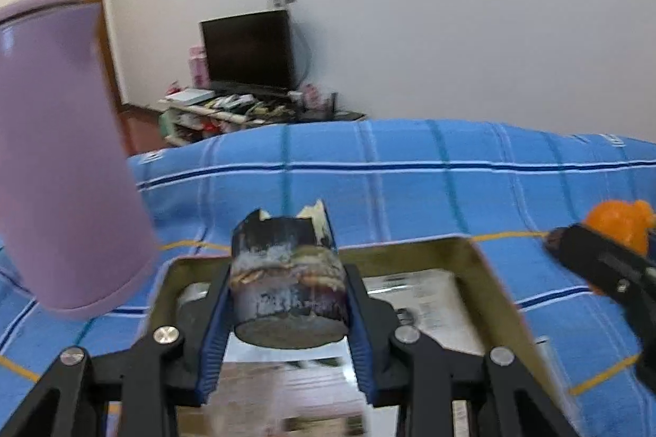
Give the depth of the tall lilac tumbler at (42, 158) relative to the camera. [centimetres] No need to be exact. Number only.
16
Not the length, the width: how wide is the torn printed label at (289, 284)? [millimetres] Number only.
37
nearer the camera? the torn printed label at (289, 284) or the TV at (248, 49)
torn printed label
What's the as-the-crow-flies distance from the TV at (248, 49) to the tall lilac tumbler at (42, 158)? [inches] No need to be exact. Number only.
70
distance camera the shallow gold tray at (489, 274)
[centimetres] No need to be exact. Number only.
16
